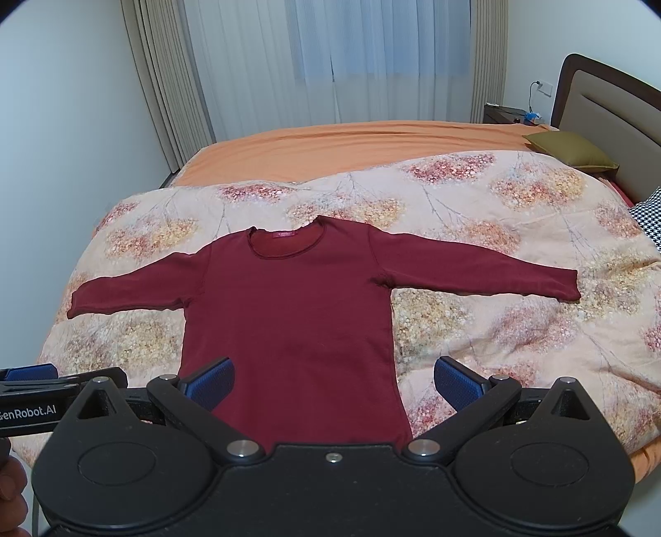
Q1. For this image, determine the depth of the spot at <171, 83>. Tell me briefly.
A1. 1.92 meters, roughly.

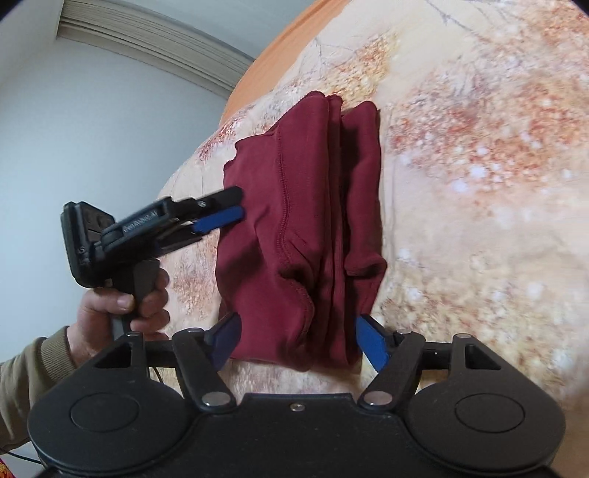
Q2. For this image, determine the depth of the spot at <123, 261>. Tell me briefly.
A2. 0.22 meters, roughly.

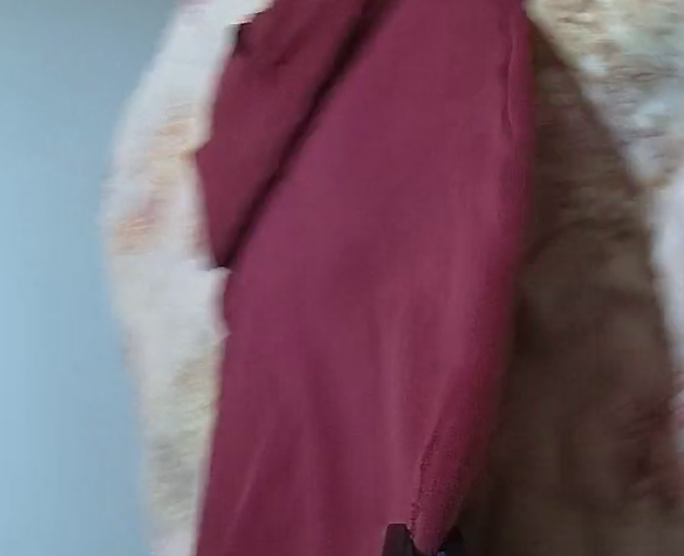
Q3. For this image, determine the depth of the spot at <74, 90>. Tell me briefly.
A3. 2.11 meters, roughly.

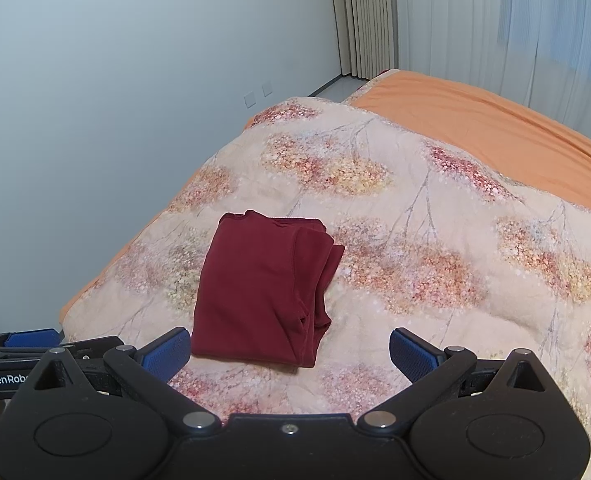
Q4. For this image, determine the depth of the spot at <526, 285>. Tell me briefly.
A4. 0.44 meters, roughly.

